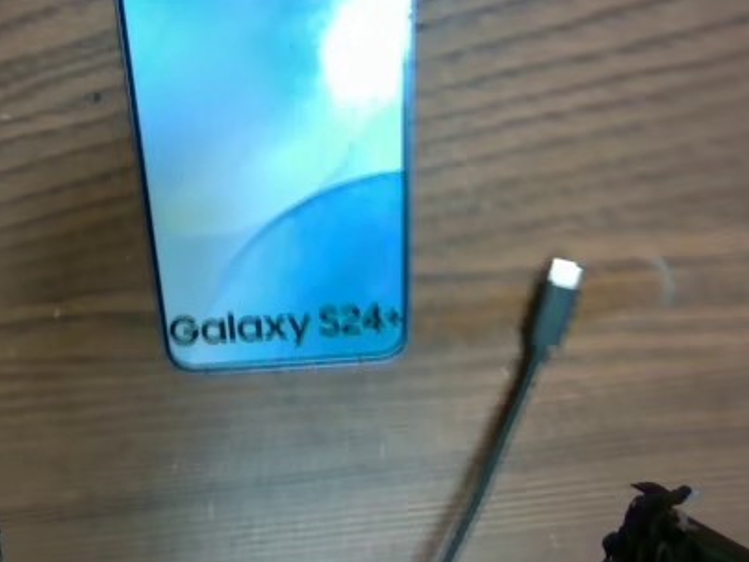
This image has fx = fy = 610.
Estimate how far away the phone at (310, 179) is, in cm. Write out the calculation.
Physical size ≈ 7.3 cm
Endpoints: (143, 179), (406, 179)
Size in the image = 406 − 143 = 263 px
Depth = focal length × physical size ÷ size in the image = 610 × 7.3 ÷ 263 = 16.9 cm
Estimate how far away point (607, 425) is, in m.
0.209
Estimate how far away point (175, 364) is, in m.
0.187
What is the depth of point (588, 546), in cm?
22.7
